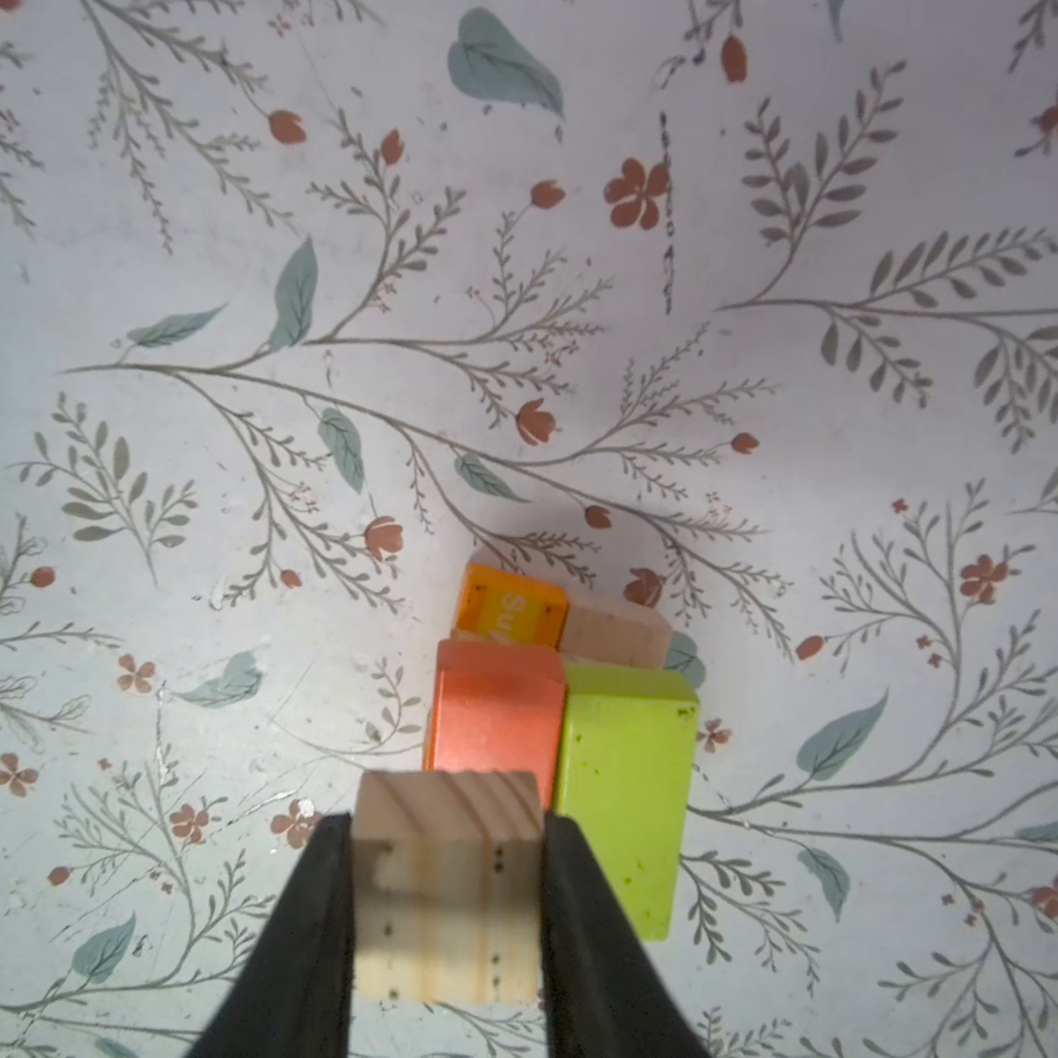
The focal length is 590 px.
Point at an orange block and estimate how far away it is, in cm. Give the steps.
Position in the image: (498, 703)
Edges: (431, 713), (560, 730)
Apparent size = sqrt((560 - 431)**2 + (730 - 713)**2) = 130 px
True size ~ 2.9 cm
Depth = focal length * true size / apparent size = 590 * 2.9 / 130 = 13.2 cm
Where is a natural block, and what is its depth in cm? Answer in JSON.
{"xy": [446, 831], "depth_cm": 8.5}
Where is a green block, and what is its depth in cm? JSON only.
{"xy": [634, 711], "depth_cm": 13.3}
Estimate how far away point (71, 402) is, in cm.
16.9
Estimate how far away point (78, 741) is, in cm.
18.8
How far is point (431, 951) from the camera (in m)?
0.087
